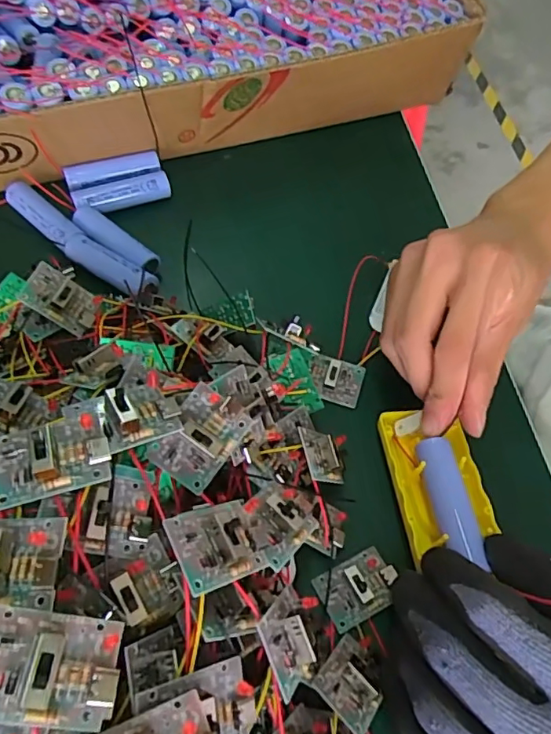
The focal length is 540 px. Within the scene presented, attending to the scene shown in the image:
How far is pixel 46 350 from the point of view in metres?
0.27

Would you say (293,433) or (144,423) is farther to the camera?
(293,433)

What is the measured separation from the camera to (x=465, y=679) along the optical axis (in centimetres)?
18.5

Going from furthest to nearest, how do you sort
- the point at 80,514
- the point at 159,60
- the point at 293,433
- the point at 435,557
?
the point at 159,60, the point at 293,433, the point at 435,557, the point at 80,514

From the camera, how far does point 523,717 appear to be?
174 mm

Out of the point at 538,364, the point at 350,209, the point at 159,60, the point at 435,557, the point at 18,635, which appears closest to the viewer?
the point at 18,635

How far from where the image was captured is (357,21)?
0.39m

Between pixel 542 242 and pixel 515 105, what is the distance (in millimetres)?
1800

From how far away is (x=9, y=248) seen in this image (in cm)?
51.2

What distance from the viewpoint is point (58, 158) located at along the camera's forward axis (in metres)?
0.35

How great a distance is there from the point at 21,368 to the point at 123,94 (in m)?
0.18

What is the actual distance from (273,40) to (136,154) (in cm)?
12.5

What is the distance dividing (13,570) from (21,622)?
17mm

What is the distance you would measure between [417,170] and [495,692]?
39.6 cm

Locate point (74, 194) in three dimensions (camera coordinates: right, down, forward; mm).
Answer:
(-132, -113, 351)

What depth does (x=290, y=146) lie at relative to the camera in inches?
17.22

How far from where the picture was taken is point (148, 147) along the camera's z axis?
380 mm

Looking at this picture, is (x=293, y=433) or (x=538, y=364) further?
(x=538, y=364)

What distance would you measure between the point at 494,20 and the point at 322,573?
2.38 metres

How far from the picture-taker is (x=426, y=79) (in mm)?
431

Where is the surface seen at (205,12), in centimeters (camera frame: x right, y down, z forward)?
(-5.2, -26.2, 39.6)

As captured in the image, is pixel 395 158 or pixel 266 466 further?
pixel 395 158

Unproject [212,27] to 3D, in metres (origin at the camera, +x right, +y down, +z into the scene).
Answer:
(-0.046, -0.248, 0.391)
